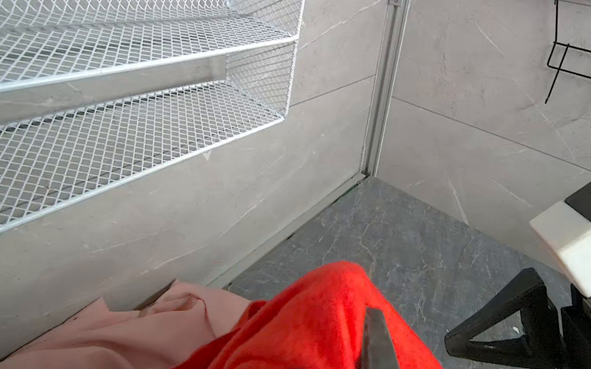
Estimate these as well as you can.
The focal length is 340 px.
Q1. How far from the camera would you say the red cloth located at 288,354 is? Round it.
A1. 8 cm

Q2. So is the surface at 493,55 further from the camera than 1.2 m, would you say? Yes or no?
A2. No

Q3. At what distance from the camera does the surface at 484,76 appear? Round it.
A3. 60 cm

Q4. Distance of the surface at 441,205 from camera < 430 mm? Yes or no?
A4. No

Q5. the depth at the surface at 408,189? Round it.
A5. 82 cm

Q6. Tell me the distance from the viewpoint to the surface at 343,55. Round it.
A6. 60 cm

